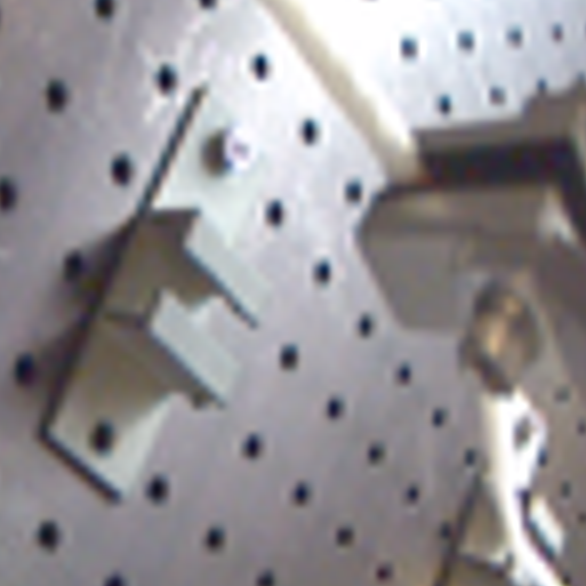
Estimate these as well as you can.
Which is further off, the surface at (389, 20) or the surface at (108, 52)?
=> That would be the surface at (389, 20).
Which is further off, the surface at (244, 429) or the surface at (413, 565)?
=> That would be the surface at (413, 565).
Which is further off, the surface at (140, 485) or the surface at (301, 317)?
=> That would be the surface at (301, 317).
Let me know the depth of the surface at (421, 60).
=> The camera is 31 cm from the surface at (421, 60).
